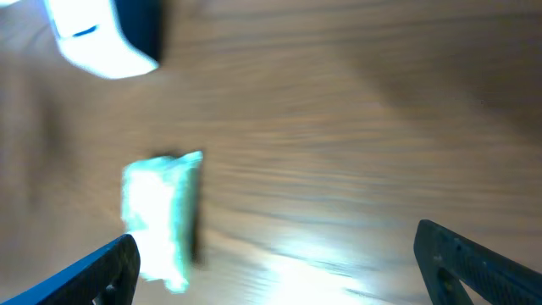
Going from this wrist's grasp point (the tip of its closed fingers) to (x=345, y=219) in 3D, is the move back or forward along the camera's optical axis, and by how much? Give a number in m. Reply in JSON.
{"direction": "forward", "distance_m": 0.111}

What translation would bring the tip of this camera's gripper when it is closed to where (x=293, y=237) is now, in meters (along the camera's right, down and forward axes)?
(0.021, 0.036, 0.130)

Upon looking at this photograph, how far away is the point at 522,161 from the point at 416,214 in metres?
0.066

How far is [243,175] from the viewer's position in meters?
0.251

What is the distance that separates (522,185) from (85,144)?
1.516ft

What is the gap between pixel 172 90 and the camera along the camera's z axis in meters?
0.302

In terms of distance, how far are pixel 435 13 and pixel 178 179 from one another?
0.250m

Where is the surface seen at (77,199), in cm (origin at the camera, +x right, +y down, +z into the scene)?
(-26.9, 6.8, 38.3)

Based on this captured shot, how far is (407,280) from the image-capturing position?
0.184 m

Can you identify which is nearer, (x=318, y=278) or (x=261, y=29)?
(x=318, y=278)

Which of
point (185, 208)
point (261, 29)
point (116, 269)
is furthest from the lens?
point (185, 208)

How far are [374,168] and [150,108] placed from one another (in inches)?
9.95

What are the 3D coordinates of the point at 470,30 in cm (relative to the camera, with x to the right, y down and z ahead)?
(12.9, -7.8, 17.4)

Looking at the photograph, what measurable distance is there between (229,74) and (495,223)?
0.767 feet

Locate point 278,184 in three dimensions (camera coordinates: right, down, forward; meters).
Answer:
(0.008, 0.028, 0.234)

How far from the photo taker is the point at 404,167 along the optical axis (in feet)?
0.618

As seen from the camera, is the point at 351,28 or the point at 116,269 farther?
the point at 351,28

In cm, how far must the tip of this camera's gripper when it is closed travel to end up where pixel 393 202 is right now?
12.9

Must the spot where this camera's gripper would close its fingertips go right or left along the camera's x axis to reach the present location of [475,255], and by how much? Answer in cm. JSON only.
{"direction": "right", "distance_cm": 5.3}

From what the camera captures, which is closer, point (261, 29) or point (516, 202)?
point (516, 202)

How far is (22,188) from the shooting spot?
467mm

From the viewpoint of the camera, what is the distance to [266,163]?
241 mm

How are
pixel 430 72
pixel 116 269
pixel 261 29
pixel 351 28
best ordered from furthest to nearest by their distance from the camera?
pixel 261 29, pixel 351 28, pixel 430 72, pixel 116 269

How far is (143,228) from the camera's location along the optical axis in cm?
27.1

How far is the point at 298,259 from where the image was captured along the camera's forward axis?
8.73 inches

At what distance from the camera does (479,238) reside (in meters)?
0.166

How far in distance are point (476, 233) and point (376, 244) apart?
0.197ft
